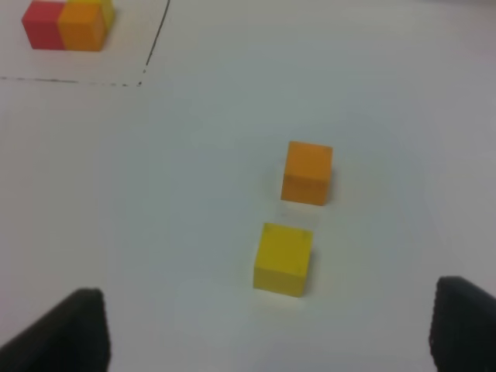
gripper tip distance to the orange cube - 302 millimetres
